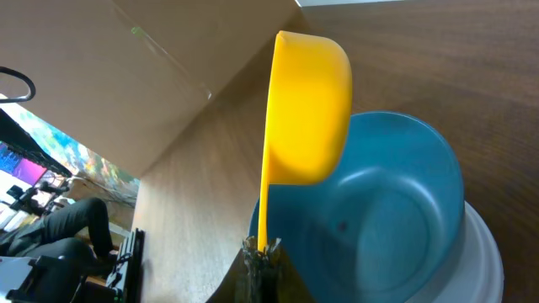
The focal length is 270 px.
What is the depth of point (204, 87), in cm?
92.9
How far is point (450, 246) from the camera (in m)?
0.14
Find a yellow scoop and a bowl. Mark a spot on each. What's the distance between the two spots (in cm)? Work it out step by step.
Yellow scoop: pixel (309, 96), depth: about 10.3 cm
Bowl: pixel (365, 225), depth: about 24.4 cm
Offset across the image: about 11.4 cm
Depth offset = 24.4 - 10.3 = 14.1 cm
Total distance = sqrt(offset across the image^2 + depth offset^2) = sqrt(11.4^2 + 14.1^2) = 18.1 cm
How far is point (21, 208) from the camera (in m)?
1.74
